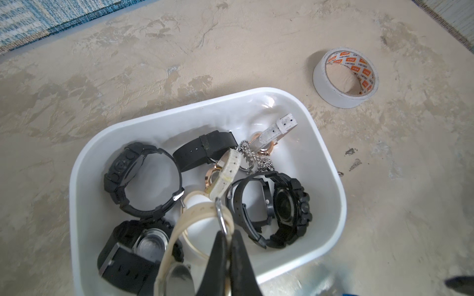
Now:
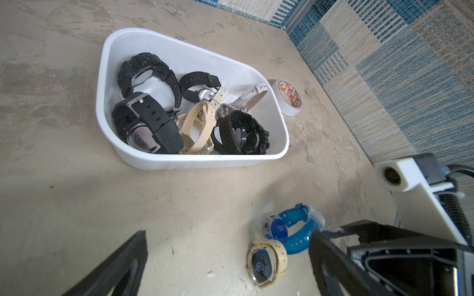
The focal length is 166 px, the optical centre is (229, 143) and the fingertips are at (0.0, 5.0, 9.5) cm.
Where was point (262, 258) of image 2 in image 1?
out of view
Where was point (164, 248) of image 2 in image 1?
out of view
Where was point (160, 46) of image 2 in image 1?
[136, 130]
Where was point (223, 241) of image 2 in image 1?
out of view
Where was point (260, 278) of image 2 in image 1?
out of view
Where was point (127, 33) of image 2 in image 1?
[92, 147]
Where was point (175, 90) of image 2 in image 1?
[175, 163]
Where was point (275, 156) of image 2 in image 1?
[321, 251]
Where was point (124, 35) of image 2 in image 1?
[90, 151]
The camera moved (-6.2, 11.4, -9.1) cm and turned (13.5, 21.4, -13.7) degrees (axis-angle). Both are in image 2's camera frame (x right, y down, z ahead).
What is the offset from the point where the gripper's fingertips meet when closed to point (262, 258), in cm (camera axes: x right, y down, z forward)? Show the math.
Same point in image 1: out of view, so can't triangulate
Depth: about 19.6 cm
Right of the camera: about 4.0 cm
Down from the camera: about 12.8 cm
Offset = (right, down, depth) - fingertips = (4.0, 12.8, 19.6) - (0.0, 5.0, 9.5) = (4.0, 7.8, 10.1) cm
Between the fingers? no
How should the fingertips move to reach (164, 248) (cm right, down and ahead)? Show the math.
Same point in image 1: out of view, so can't triangulate
Depth: about 17.4 cm
Right of the camera: about -6.8 cm
Down from the camera: about 10.3 cm
Offset = (right, down, depth) - fingertips = (-6.8, 10.3, 17.4) - (0.0, 5.0, 9.5) = (-6.8, 5.3, 7.9) cm
Between the fingers? no
